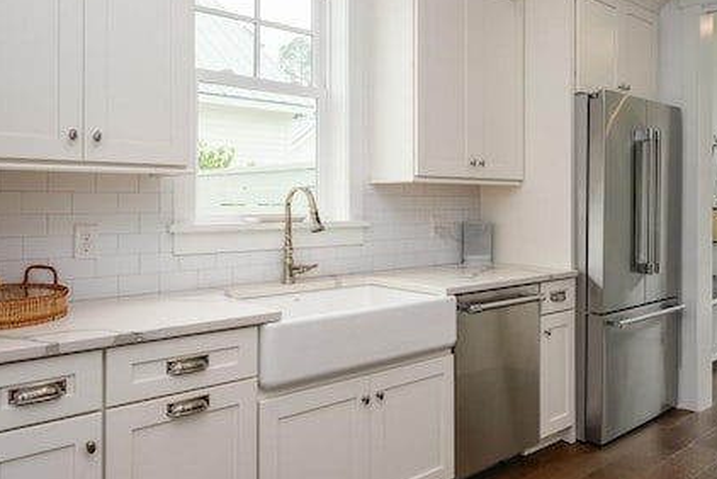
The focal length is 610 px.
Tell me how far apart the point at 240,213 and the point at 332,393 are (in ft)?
3.17

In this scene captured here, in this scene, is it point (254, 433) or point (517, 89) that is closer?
point (254, 433)

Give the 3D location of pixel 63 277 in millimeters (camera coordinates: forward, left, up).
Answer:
(2213, 1041, -131)

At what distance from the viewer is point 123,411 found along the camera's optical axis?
1.75m

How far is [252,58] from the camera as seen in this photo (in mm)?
2767

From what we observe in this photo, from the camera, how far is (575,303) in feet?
10.7

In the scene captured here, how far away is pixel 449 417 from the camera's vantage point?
2613mm

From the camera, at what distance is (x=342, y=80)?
9.87 feet

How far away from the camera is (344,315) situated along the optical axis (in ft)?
7.06

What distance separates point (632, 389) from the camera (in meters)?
3.38

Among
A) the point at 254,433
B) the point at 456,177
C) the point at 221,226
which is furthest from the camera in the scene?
the point at 456,177

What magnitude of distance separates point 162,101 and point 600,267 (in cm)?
228

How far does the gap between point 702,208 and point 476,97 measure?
169cm

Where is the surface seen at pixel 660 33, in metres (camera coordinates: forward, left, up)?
(3.79, -1.92, 1.31)

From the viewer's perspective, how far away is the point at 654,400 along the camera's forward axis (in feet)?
11.7

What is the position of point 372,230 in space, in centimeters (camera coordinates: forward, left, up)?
(317, -8, 5)

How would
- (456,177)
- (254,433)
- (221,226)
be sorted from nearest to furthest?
1. (254,433)
2. (221,226)
3. (456,177)

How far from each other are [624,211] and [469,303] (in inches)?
46.8

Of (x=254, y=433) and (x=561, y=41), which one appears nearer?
(x=254, y=433)

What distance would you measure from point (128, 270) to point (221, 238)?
403 mm

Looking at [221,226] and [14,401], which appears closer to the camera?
[14,401]

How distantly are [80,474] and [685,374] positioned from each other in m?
3.45

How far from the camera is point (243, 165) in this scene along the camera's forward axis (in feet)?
9.11
